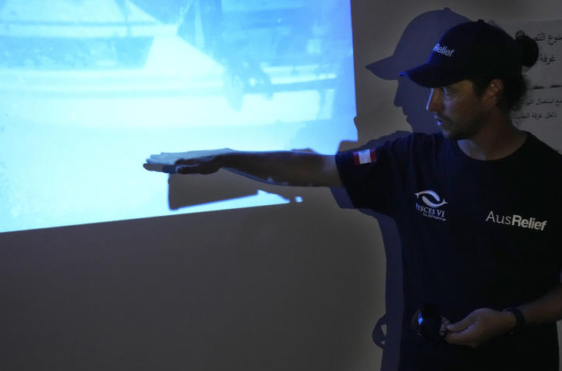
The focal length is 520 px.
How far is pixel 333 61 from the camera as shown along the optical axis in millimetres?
1651

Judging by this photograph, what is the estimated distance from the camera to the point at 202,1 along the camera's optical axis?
154 centimetres

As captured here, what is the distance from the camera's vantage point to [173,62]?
153cm

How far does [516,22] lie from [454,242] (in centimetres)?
93

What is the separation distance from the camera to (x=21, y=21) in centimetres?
141

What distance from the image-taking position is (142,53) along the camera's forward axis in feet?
4.95

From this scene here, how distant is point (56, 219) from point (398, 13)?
123 cm

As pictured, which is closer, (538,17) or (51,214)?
(51,214)

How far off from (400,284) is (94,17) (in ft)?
4.18

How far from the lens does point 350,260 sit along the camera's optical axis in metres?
1.72

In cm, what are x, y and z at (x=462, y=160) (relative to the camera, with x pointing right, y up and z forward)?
(45, 6, 130)

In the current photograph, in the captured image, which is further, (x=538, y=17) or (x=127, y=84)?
(x=538, y=17)

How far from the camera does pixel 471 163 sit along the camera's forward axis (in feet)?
4.20

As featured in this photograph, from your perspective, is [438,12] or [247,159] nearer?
[247,159]

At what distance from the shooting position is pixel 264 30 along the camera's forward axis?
1.59 m

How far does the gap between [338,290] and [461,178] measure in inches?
23.9

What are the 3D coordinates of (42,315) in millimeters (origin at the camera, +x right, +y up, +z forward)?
(-678, -369, 1470)

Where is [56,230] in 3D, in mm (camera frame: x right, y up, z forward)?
(-638, -126, 1463)

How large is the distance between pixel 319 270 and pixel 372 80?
25.3 inches

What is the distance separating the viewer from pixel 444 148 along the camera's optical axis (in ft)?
4.49

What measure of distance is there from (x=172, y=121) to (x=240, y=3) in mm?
416
